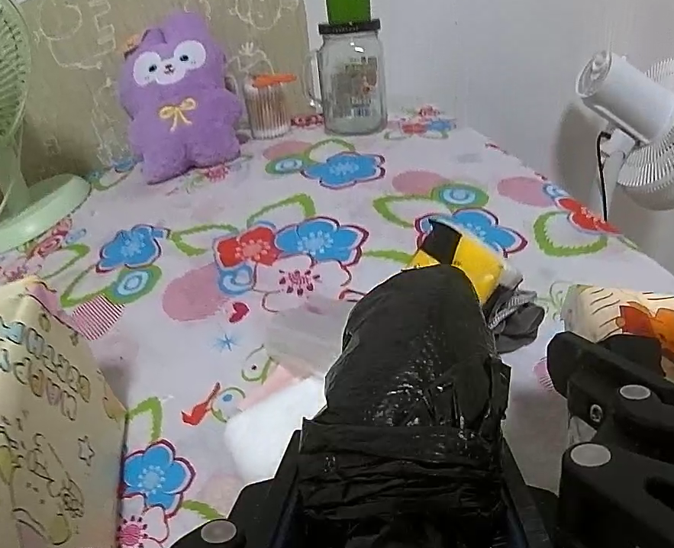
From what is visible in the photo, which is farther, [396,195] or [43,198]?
[43,198]

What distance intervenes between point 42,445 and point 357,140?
471 millimetres

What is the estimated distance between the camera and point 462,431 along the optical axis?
89 mm

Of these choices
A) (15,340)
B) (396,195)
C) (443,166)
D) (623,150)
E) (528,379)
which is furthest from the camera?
(623,150)

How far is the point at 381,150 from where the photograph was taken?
0.50 meters

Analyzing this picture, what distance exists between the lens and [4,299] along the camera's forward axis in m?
0.18

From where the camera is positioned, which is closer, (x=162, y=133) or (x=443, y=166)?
(x=443, y=166)

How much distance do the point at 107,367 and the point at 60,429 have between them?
119 mm

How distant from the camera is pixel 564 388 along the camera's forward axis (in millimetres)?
120

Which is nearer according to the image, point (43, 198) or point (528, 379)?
point (528, 379)

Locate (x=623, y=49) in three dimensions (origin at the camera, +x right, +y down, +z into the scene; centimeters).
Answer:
(52.9, -45.5, 70.8)

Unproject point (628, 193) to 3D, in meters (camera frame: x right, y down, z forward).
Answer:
(0.482, -0.148, 0.672)

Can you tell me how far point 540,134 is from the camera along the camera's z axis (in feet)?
2.56

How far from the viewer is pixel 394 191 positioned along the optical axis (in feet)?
1.37

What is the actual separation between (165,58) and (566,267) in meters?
0.50

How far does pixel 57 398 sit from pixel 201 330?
0.13 metres

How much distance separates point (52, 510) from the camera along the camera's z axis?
5.15 inches

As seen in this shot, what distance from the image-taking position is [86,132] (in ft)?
1.95

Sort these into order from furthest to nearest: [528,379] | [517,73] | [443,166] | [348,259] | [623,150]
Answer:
1. [517,73]
2. [623,150]
3. [443,166]
4. [348,259]
5. [528,379]

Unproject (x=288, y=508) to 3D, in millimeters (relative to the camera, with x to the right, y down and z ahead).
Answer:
(-11, 45, 83)

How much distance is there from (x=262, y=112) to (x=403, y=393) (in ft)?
1.78

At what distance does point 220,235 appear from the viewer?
39.0 centimetres

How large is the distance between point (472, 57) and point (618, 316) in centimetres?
67.4
